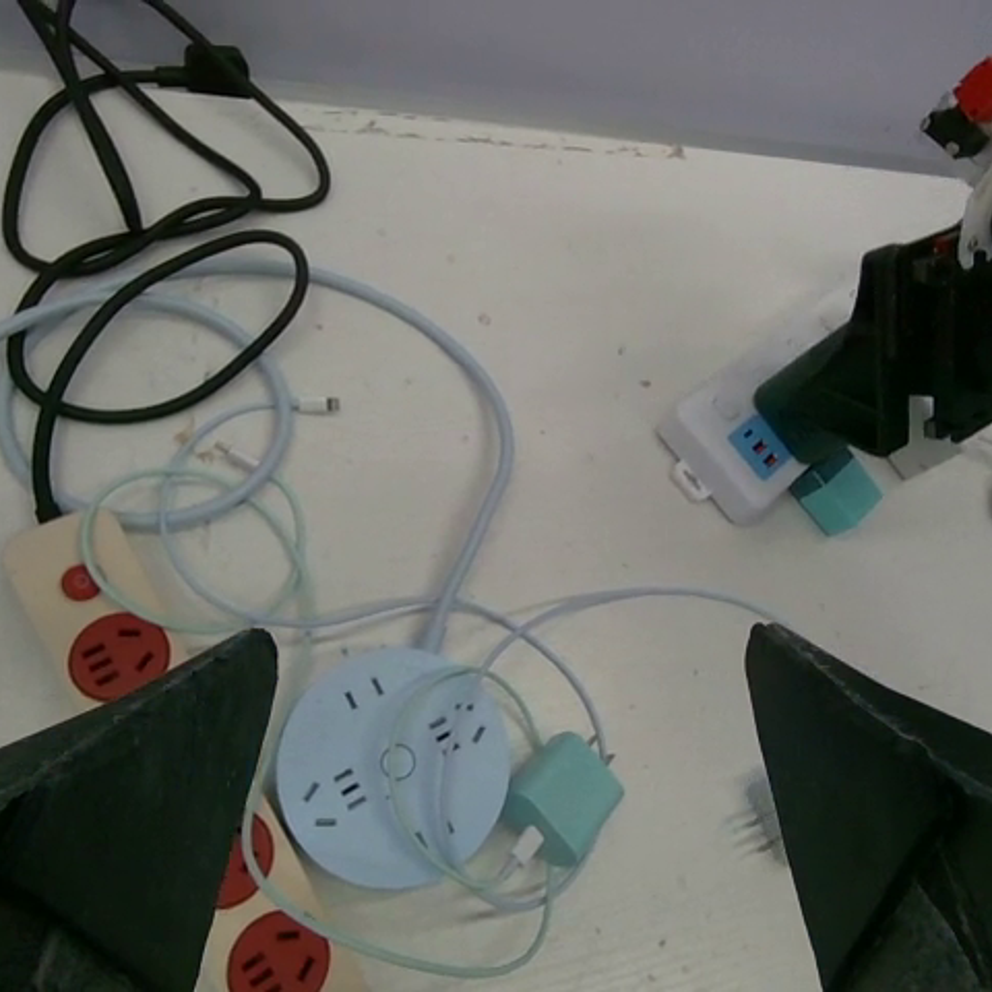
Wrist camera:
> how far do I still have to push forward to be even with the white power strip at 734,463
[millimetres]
250 millimetres in the pointing direction.
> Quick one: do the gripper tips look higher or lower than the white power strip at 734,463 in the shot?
The gripper tips are lower in the shot.
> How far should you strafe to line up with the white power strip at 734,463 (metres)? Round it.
It's 0.11 metres right.
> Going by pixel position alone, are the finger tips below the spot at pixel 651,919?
No.
